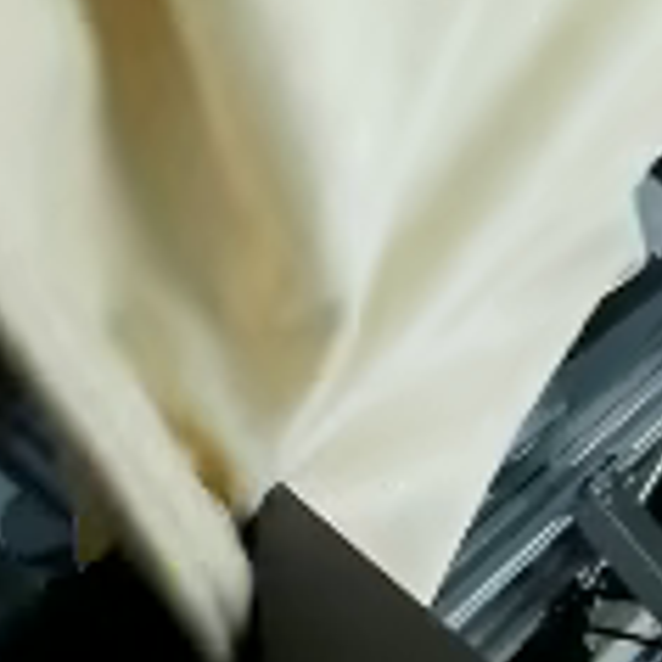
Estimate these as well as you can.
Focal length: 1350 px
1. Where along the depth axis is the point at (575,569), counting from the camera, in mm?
706 mm.
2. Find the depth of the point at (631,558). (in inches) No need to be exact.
22 in.
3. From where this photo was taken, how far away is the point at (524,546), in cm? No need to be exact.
55 cm.
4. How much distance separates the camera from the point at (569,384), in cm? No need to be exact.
52 cm.
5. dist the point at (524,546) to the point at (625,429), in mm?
96 mm.
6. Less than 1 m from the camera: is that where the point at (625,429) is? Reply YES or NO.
YES.
